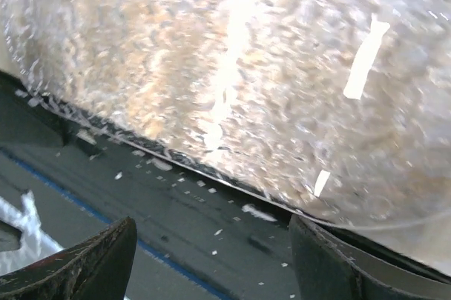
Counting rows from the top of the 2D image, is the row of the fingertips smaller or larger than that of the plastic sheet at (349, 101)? larger
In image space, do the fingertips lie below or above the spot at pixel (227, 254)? above
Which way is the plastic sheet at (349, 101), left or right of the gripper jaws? right
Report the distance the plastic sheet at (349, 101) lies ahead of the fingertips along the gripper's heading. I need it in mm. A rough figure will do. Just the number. 21
